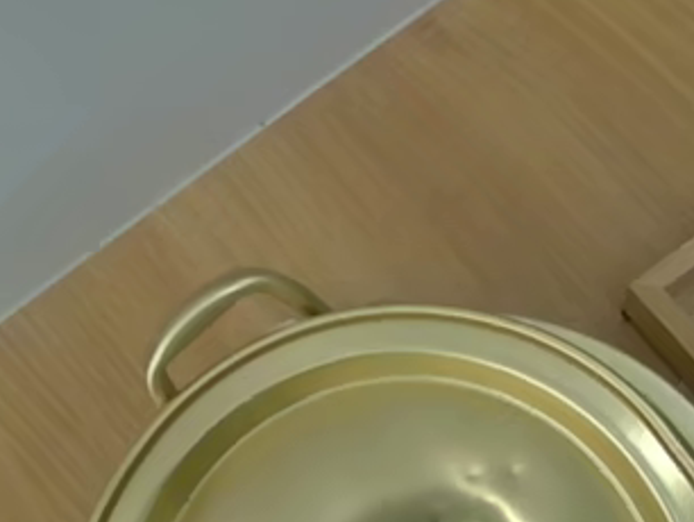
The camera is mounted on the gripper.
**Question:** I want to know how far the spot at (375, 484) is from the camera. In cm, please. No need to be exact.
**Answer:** 23

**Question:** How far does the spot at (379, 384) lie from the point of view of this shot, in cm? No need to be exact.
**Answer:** 24

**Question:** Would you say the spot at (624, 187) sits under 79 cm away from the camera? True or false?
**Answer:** True.

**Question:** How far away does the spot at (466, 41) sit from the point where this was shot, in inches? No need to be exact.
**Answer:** 14

